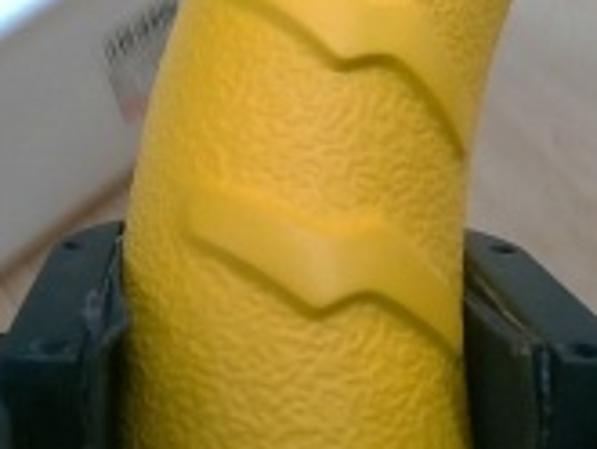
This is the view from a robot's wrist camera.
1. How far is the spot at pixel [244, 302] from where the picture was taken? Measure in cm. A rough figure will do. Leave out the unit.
8
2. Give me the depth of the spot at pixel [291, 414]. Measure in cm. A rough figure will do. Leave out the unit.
7
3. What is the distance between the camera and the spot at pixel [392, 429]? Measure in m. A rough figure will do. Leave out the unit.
0.08
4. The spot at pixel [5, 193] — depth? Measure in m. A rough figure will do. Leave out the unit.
0.21
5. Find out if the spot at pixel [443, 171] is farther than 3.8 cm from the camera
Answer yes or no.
Yes
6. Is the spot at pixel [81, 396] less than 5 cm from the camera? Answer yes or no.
No
